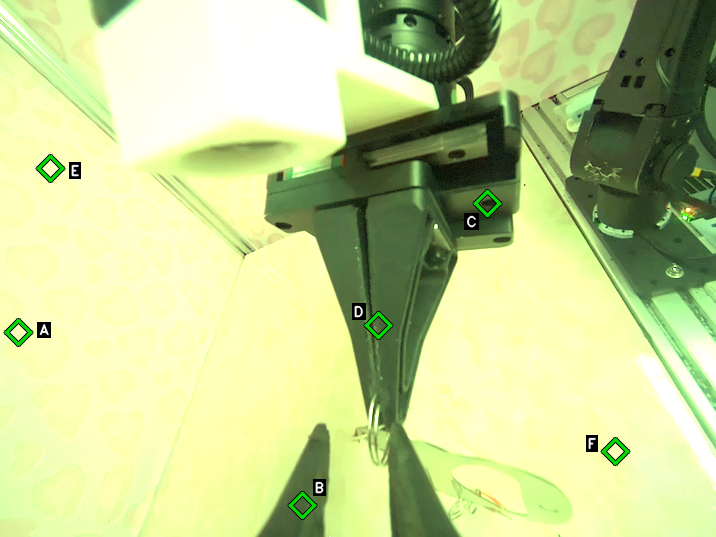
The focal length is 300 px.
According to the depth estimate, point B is 6 cm from the camera.
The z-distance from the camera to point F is 27 cm.
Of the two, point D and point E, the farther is point E.
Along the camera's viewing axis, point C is 12 cm out.
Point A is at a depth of 43 cm.
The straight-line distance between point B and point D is 6 cm.
